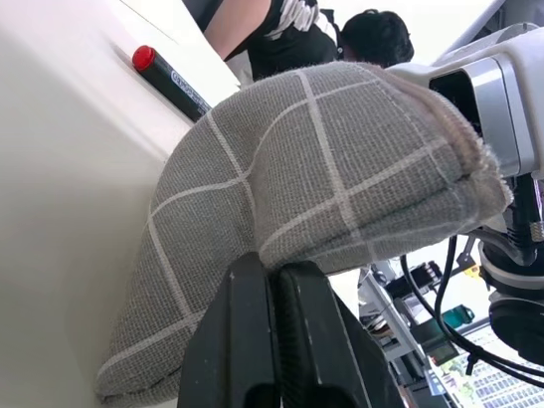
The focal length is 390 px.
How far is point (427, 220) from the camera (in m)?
0.088
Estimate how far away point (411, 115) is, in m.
0.091
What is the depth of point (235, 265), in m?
0.083
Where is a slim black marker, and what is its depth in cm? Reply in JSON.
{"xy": [149, 63], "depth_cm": 28.0}
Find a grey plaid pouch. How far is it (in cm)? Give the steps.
Pixel: (341, 166)
Opposite edges: (128, 289), (452, 105)
Apparent size = √((452 − 128)² + (289 − 105)²) = 373 px
True size ≈ 9.5 cm
Depth = focal length × true size ÷ apparent size = 390 × 9.5 ÷ 373 = 9.9 cm
